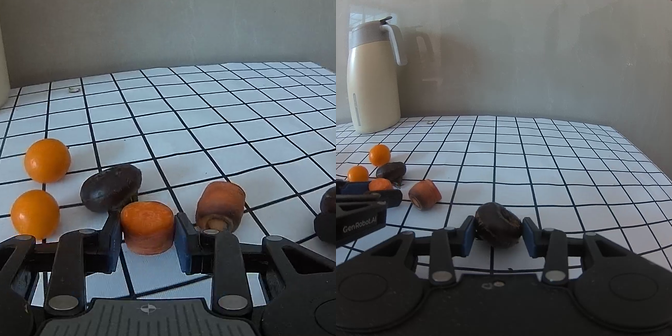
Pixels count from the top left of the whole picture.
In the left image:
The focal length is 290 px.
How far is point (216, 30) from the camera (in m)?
0.472
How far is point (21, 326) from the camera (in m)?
0.049
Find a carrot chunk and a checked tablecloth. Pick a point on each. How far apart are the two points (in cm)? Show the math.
Carrot chunk: at (147, 226), depth ~ 13.6 cm
Checked tablecloth: at (265, 130), depth ~ 29.2 cm
Offset across the image ~ 13.8 cm
Depth offset = 29.2 - 13.6 = 15.6 cm
Total distance = sqrt(offset across the image**2 + depth offset**2) = sqrt(13.8**2 + 15.6**2) = 20.8 cm
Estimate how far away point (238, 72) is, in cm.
45.1
